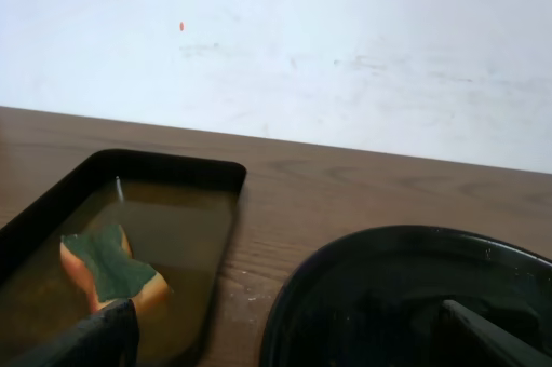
[request] Project the fingertip-to-rectangular tray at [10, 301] vector onto the approach axis: how long is it? [millimeters] Digits only.
[reply] 139
[request] distance left right from fingers to the rectangular tray? [millimeters] Digits only. Use signs: + is right.
[reply] -218
